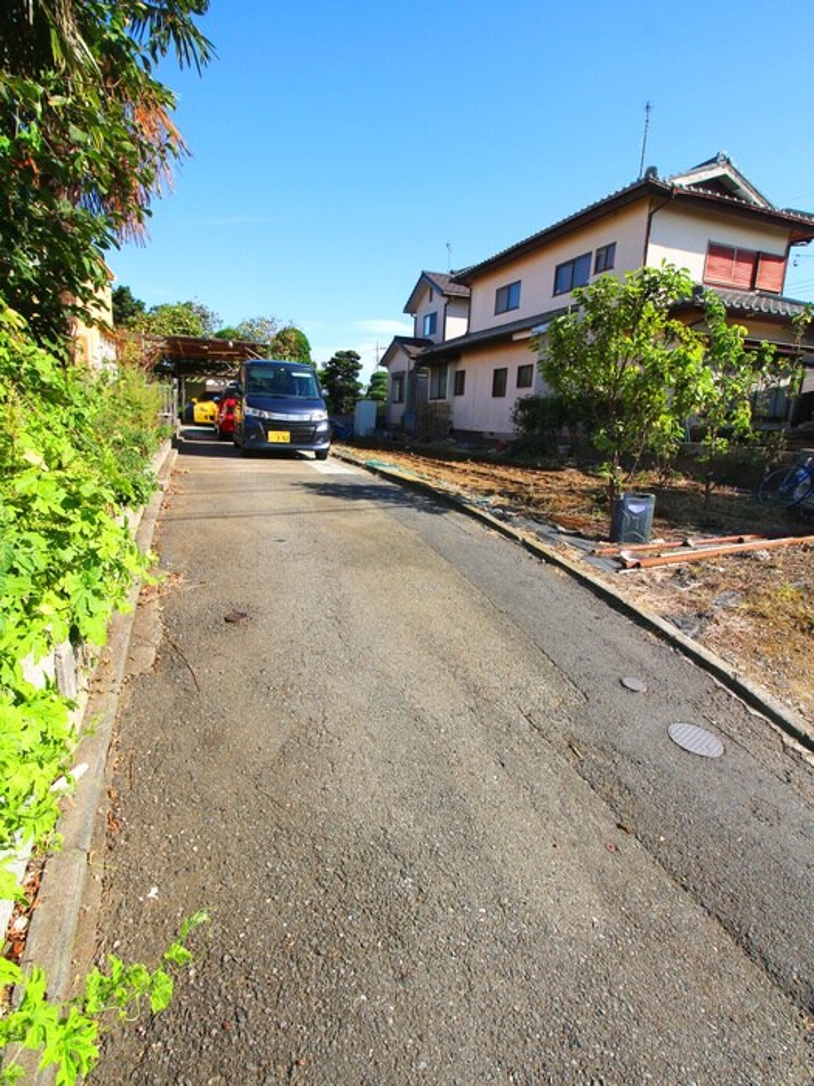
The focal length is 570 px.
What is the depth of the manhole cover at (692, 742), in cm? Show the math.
Edge pixels: (668, 728), (723, 751)
Real span ≈ 32.2 cm
Span in pixels = √((723 - 668)² + (751 - 728)²) = 60 px
Distance from the camera = focal length × real span / span in pixels = 570 × 32.2 / 60 = 305.9 cm
